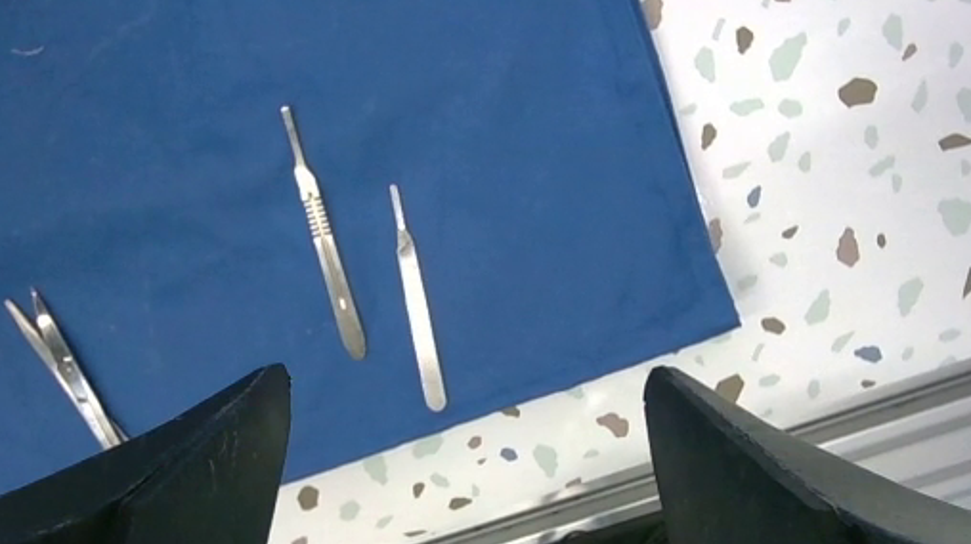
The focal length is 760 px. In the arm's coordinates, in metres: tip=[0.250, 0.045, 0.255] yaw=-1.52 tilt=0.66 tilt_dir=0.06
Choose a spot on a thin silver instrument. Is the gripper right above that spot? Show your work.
Thin silver instrument: at (308, 188)
Spot straight below the gripper: (475, 227)
Gap right in the image ~ -0.083 m
Gap up in the image ~ 0.020 m
Image right, in the arm's axes = (cos(yaw), sin(yaw)) = (cos(-1.52), sin(-1.52)) = (0.051, -0.999)
Image up, in the arm's axes = (-sin(yaw), cos(yaw)) = (0.999, 0.051)
Move = gap right * image right + gap up * image up = -0.083 * (0.051, -0.999) + 0.020 * (0.999, 0.051) = (0.016, 0.084) m
Goal = tip + move = (0.250, 0.045) + (0.016, 0.084) = (0.266, 0.129) m
Distance to move = sqrt(0.016**2 + 0.084**2) = 0.086 m
Lined up (within 0.02 m)? 0.086 >= 0.02, so no
